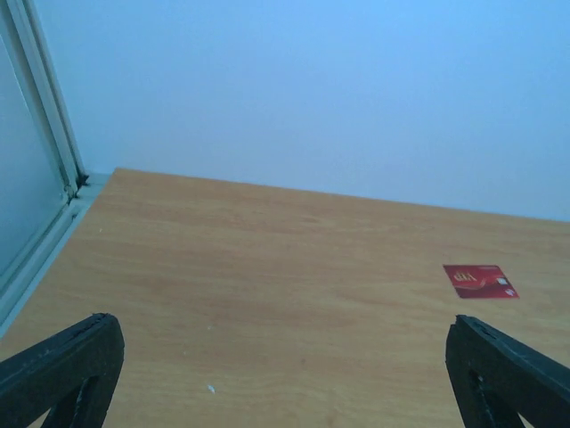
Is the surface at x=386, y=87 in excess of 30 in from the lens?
Nope
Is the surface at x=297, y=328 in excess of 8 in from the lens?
Yep
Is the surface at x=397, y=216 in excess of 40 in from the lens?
Nope
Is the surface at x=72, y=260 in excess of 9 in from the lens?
Yep
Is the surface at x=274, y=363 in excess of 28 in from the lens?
Nope
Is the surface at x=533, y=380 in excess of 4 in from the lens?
Nope
